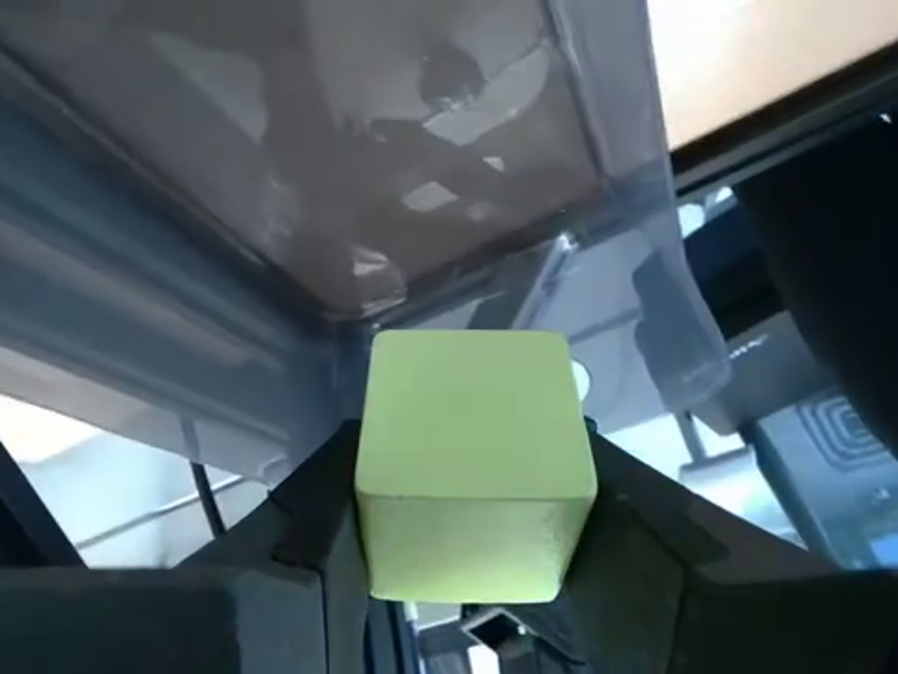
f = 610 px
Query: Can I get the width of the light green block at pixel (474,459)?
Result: About 0.030 m
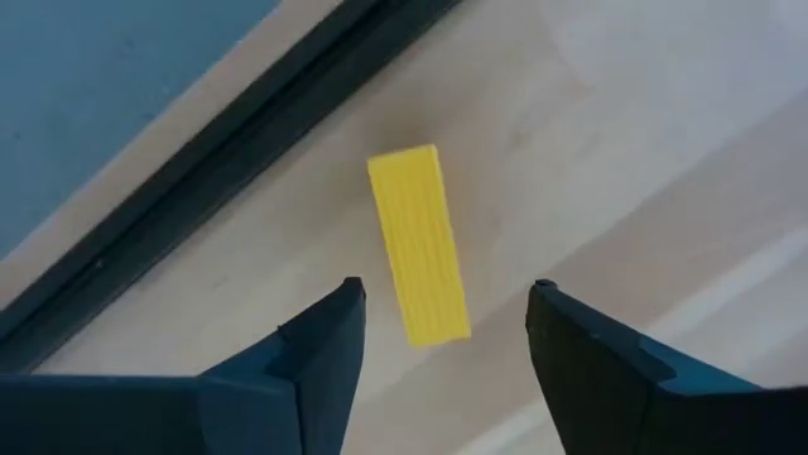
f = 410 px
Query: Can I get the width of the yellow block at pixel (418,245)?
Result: About 0.023 m
